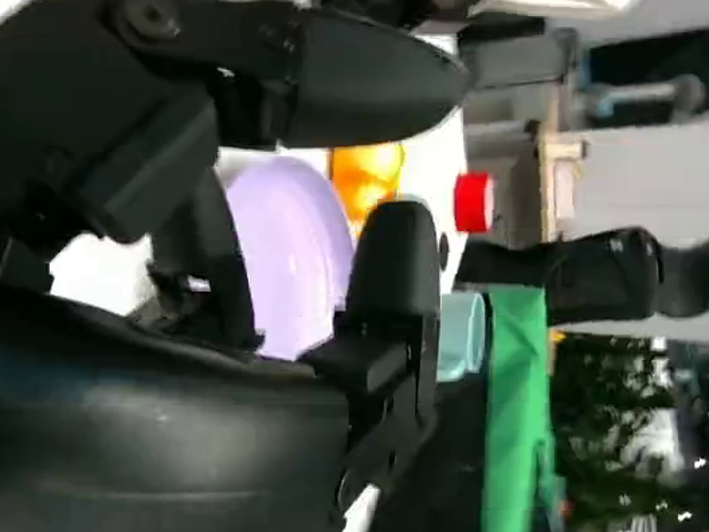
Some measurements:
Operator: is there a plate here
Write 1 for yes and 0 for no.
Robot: 1
